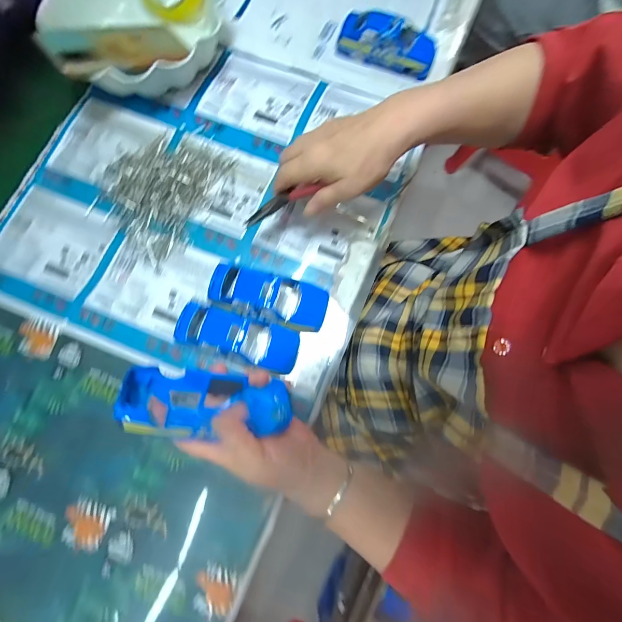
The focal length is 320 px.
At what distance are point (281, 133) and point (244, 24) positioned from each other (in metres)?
0.182

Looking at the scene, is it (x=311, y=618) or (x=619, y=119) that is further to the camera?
(x=311, y=618)

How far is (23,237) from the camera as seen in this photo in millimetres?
380

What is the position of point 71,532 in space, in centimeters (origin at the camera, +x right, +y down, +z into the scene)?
(-23.3, 21.5, 30.6)

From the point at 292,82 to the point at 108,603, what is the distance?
60.9 cm

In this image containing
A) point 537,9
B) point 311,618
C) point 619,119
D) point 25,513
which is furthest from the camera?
point 311,618

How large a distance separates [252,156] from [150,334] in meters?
0.249

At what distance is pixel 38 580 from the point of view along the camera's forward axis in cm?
29.6

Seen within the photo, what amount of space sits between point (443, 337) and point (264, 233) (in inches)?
8.98

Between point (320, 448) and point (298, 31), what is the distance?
535mm

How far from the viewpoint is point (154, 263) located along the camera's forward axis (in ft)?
1.206

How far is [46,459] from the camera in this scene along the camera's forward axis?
0.323m

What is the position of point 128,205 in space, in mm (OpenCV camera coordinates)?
(-217, -126, 375)

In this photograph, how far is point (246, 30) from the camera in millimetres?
433

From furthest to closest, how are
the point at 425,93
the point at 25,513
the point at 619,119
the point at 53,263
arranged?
the point at 53,263
the point at 25,513
the point at 425,93
the point at 619,119

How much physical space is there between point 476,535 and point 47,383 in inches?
17.54

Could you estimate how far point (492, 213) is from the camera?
1.282 metres

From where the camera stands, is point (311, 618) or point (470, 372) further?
point (311, 618)

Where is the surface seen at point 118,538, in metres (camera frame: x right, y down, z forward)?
(-0.187, 0.221, 0.305)

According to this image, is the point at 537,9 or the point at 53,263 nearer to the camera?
the point at 53,263

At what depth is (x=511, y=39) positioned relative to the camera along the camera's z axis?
72.8 centimetres

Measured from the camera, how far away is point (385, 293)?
1.506ft

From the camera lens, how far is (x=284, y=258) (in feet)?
1.210
